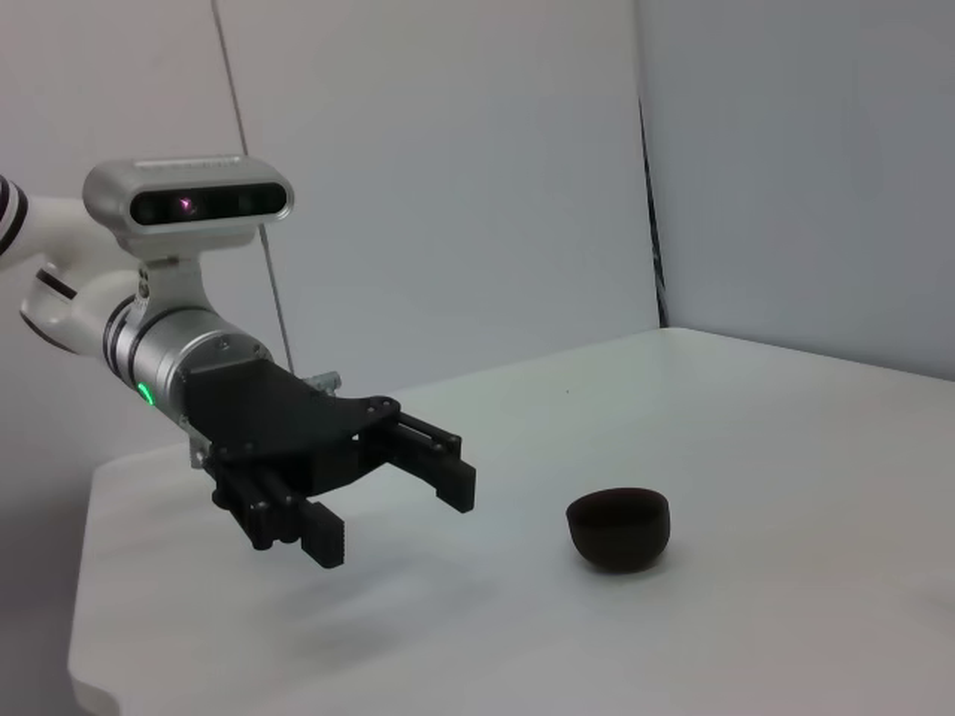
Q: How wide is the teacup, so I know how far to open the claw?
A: 0.049 metres
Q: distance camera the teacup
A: 0.445 metres
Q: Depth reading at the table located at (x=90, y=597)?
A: 0.526 metres
